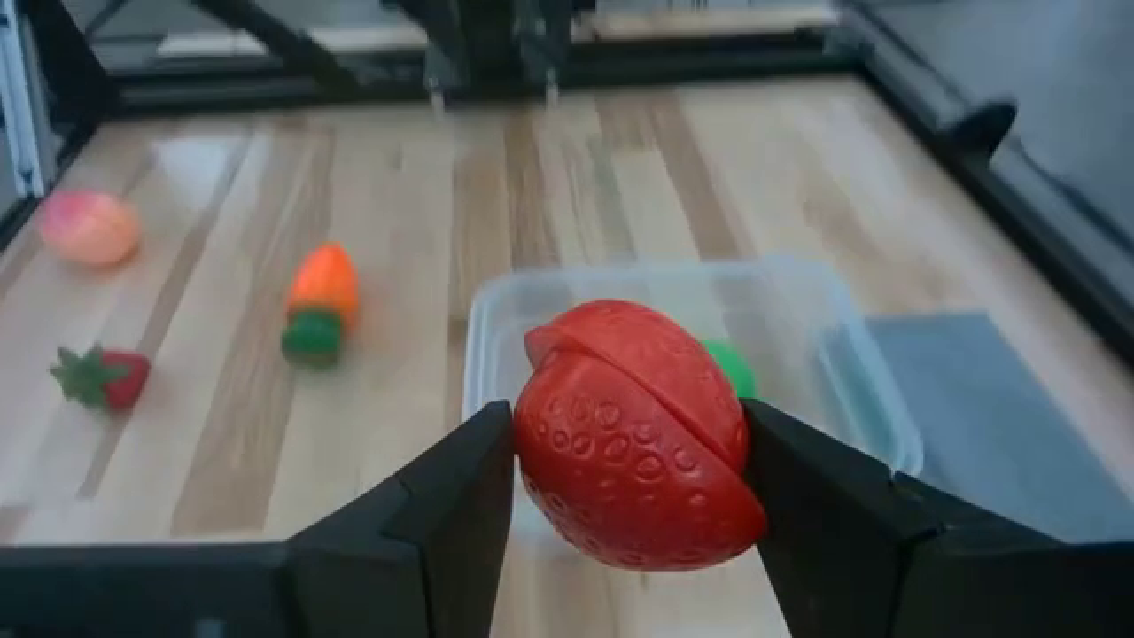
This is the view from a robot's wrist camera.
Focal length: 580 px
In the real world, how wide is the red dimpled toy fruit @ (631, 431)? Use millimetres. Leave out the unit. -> 37
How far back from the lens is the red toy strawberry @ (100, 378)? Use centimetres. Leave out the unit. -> 30.9
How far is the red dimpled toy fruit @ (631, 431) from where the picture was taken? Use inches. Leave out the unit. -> 3.4
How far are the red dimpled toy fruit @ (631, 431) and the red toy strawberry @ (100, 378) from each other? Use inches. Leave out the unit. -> 13.6
